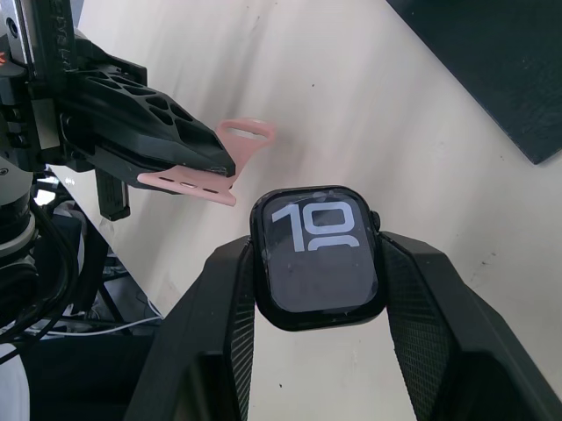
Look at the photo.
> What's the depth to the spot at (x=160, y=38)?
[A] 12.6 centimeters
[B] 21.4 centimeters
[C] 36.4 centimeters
[C] 36.4 centimeters
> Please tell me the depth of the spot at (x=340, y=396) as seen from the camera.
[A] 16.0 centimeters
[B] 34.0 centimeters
[A] 16.0 centimeters
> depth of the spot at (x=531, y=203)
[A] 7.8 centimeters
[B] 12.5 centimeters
[B] 12.5 centimeters
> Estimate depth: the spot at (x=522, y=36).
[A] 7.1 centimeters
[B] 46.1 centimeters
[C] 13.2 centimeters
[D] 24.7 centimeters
[C] 13.2 centimeters
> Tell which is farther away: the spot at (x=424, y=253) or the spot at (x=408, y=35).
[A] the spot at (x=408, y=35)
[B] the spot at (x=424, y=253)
[A] the spot at (x=408, y=35)
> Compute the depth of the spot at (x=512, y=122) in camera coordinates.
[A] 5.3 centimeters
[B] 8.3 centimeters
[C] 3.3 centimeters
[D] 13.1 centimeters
[D] 13.1 centimeters
